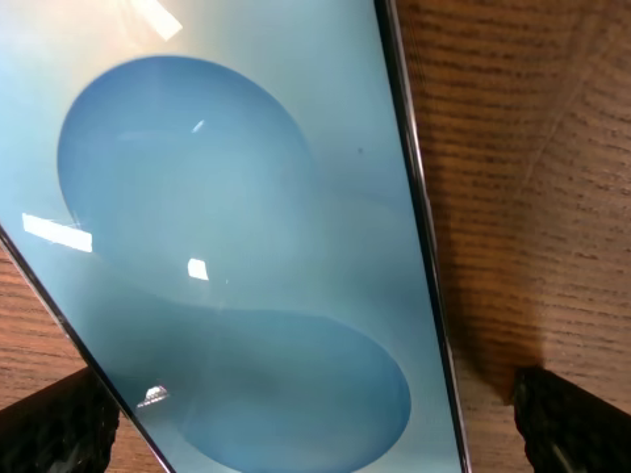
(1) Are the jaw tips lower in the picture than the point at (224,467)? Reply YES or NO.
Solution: NO
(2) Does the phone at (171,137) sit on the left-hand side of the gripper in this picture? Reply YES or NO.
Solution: YES
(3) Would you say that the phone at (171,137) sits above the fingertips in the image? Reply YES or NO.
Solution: YES
